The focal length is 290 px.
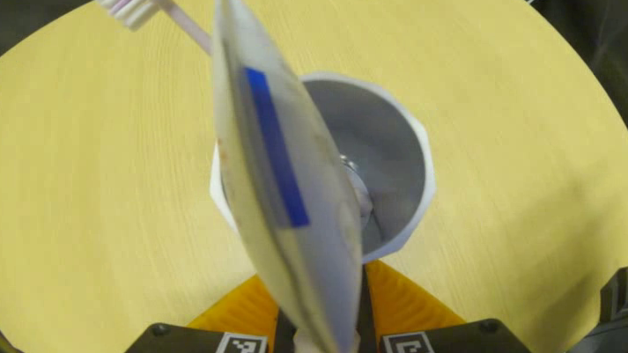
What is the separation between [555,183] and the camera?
24.3cm

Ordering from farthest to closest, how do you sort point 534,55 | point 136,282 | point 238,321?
point 534,55
point 136,282
point 238,321

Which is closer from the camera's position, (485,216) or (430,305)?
(430,305)

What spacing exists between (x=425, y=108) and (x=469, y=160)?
0.08 meters

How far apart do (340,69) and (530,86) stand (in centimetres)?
27.0

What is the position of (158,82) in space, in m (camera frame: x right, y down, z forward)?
(-0.174, -0.113, 0.263)

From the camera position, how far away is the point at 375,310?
9.2cm

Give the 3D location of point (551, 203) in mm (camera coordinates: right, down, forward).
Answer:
(269, 46, 236)

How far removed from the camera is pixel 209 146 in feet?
0.79

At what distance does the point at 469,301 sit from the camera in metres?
0.21

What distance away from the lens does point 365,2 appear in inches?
12.28

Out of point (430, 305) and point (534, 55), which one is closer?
point (430, 305)

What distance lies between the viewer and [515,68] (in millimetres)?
292

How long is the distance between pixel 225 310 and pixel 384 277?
6.9cm

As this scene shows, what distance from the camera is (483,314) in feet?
0.68

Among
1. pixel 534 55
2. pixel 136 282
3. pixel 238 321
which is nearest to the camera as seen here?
pixel 238 321

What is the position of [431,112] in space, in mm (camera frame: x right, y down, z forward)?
(122, -74, 268)

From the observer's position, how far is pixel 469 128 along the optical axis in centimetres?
26.5

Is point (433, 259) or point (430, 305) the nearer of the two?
point (430, 305)

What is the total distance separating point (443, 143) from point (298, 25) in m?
0.23

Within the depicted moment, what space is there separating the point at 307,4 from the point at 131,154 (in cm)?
29.9

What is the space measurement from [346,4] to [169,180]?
325 millimetres

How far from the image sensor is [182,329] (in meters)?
0.07
